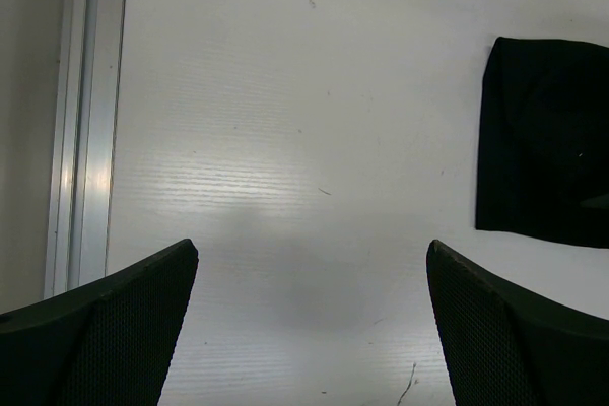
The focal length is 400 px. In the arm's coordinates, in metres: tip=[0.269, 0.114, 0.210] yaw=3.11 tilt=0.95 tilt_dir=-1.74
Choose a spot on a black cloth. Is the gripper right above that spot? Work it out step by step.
Black cloth: pixel (564, 149)
Going straight down, the gripper lands at: (275, 233)
Offset right in the image ≈ 0.289 m
Offset up in the image ≈ 0.086 m
Image right, in the arm's axes = (cos(yaw), sin(yaw)) = (cos(3.11), sin(3.11)) = (-1.000, 0.032)
Image up, in the arm's axes = (-sin(yaw), cos(yaw)) = (-0.032, -1.000)
Move = offset right × image right + offset up × image up = 0.289 × (-1.000, 0.032) + 0.086 × (-0.032, -1.000) = (-0.292, -0.077) m
New position = tip + move = (0.269, 0.114) + (-0.292, -0.077) = (-0.023, 0.037) m
Distance to move = √((-0.292)² + (-0.077)²) = 0.302 m
Lined up (within 0.02 m)? 0.302 ≥ 0.02, so no
